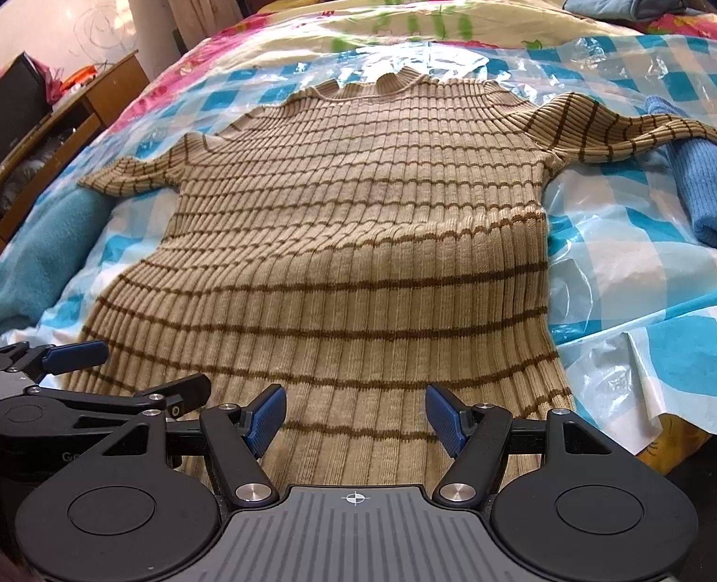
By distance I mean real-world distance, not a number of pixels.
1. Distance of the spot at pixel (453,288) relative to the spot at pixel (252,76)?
Approx. 0.596 m.
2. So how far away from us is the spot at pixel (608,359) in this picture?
Approx. 0.136 m.
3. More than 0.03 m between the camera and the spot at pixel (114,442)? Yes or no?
Yes.
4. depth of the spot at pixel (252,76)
Approx. 0.541 m.
